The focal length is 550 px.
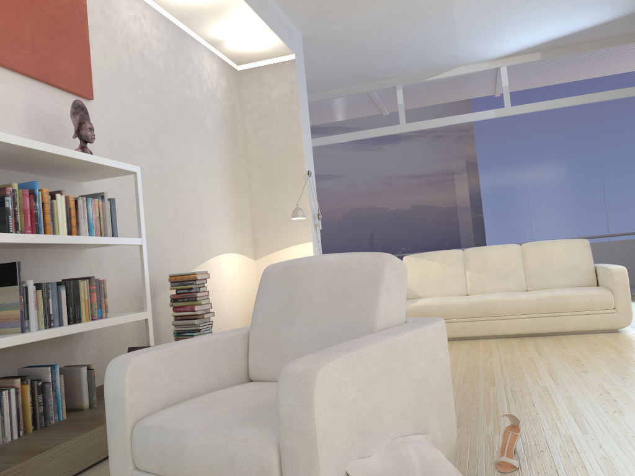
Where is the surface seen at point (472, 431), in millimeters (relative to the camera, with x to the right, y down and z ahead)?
(709, 882, 2511)

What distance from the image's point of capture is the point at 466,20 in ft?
21.7

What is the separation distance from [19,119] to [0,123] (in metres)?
0.15

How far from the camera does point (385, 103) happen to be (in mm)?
9469

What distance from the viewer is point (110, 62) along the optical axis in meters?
4.11

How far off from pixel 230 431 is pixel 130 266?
2.80 m

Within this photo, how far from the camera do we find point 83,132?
3.32 meters

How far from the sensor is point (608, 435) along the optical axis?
229cm

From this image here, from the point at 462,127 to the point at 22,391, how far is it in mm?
7085

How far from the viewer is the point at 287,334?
6.96ft

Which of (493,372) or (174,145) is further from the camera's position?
(174,145)

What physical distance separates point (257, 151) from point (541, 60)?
178 inches

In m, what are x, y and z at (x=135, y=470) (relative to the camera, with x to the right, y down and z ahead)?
(-0.59, 0.76, 1.79)

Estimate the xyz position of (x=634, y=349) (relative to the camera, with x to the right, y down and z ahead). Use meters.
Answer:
(2.30, 0.81, 3.99)

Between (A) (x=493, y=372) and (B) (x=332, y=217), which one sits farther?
(B) (x=332, y=217)

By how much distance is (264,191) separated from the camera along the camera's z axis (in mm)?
6316

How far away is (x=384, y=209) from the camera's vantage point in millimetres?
13927

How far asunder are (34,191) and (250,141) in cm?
378

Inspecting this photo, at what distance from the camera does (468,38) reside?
7152 millimetres

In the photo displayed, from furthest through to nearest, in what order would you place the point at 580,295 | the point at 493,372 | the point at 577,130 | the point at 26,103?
the point at 577,130 > the point at 580,295 > the point at 493,372 > the point at 26,103

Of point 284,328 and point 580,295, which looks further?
point 580,295

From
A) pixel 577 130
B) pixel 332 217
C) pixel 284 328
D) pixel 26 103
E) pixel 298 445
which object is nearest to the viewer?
pixel 298 445

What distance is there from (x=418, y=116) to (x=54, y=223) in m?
13.3
